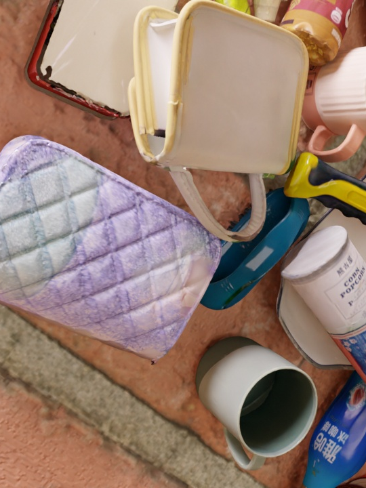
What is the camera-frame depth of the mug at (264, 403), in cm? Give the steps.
Edges: (224, 337), (289, 450)
Physical size across the line of sight ≈ 12.3 cm
Size in the image = √((289 − 224)² + (450 − 337)²) = 130 px
Focal length ≈ 620 px
Depth = focal length × physical size ÷ size in the image = 620 × 12.3 ÷ 130 = 58.7 cm
